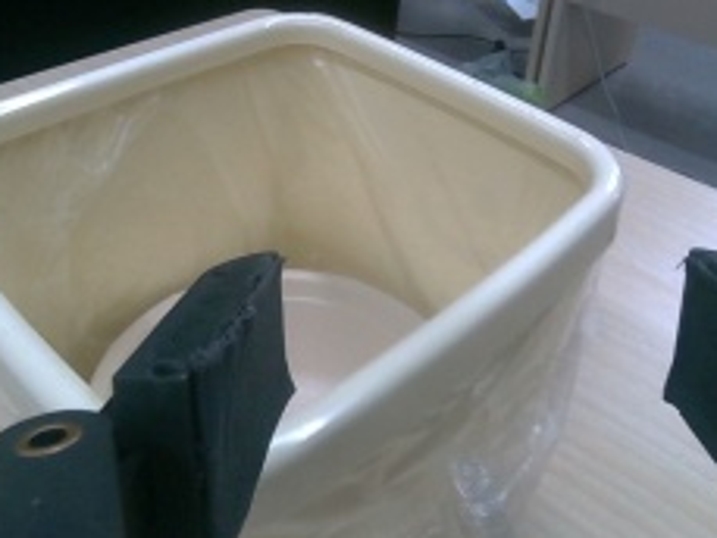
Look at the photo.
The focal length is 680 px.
### Check whether the distance from the camera to the bin at column 383, row 389 is below 7 centimeters.
No

### 30 centimeters — is the spot at column 477, row 326 closer than that to the camera?
Yes

### Is the spot at column 671, row 311 at less than 60 centimeters from the camera?
Yes

### Depth of the spot at column 630, row 35 from the viewer? No need to be exact.
199 centimeters

### Identify the one closer to the camera: the spot at column 558, row 301 or the spot at column 402, row 333.
The spot at column 558, row 301

### What's the z-distance of the spot at column 392, row 467 from the camera? No need to be exact.
15 centimeters

### Check: the spot at column 14, row 89 nearer than 130 centimeters to camera?
Yes

